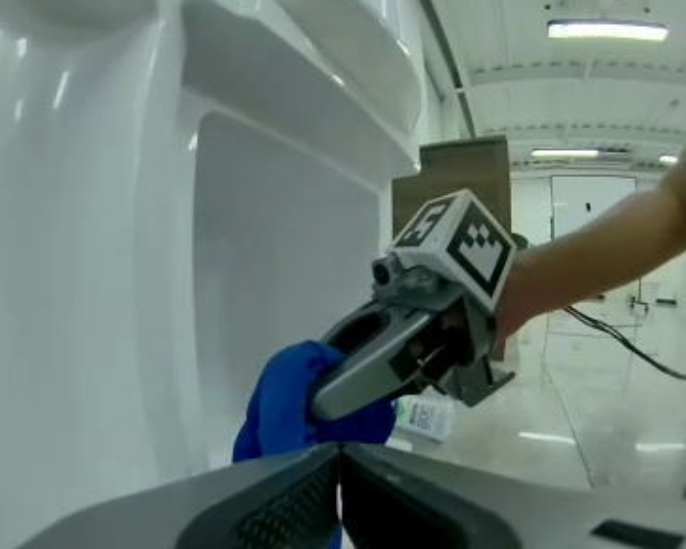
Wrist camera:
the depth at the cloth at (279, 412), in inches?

Close to 5.9 inches.

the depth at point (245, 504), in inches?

Close to 2.2 inches.

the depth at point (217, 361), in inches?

Close to 12.7 inches.

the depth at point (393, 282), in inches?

Close to 9.1 inches.

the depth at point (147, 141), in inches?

Close to 3.5 inches.

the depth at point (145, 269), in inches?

Close to 3.6 inches.

